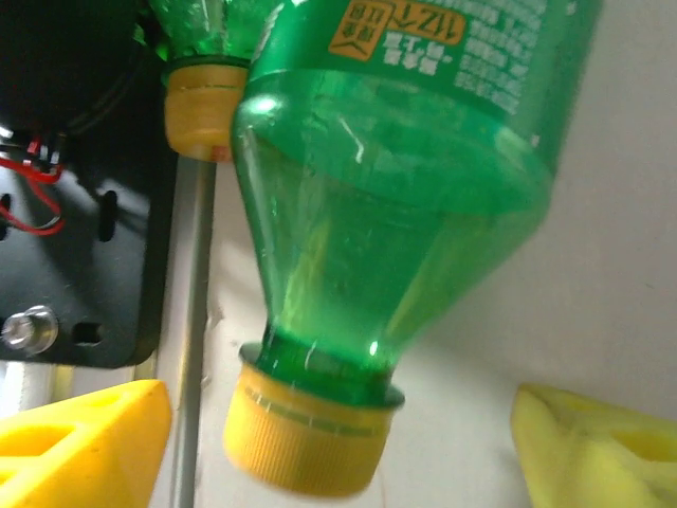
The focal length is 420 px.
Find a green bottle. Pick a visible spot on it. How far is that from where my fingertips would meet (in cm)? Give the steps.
Where the fingertips would meet: pixel (342, 402), depth ≈ 9.4 cm
Green bottle: pixel (400, 124), depth ≈ 5.7 cm
Ahead = object depth - fingertip depth = 5.7 - 9.4 = -3.7 cm
Right of the fingertips ≈ 0.7 cm
Down from the fingertips ≈ -5.1 cm
Straight-line distance = sqrt(ahead^2 + right^2 + down^2) = sqrt((-3.7)^2 + 0.7^2 + (-5.1)^2) = 6.3 cm
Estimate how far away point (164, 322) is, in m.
0.125
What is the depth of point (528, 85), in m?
0.058
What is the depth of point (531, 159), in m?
0.060
